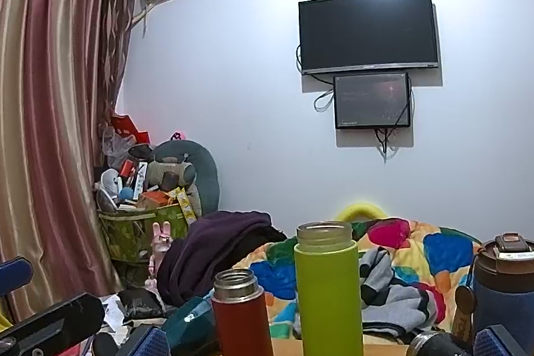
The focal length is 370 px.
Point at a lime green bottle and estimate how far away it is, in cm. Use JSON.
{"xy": [325, 252], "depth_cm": 33.0}
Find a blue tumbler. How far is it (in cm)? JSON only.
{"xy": [511, 268], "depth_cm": 29.6}
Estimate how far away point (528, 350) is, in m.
0.319
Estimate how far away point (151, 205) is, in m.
1.838
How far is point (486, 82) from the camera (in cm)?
168.0
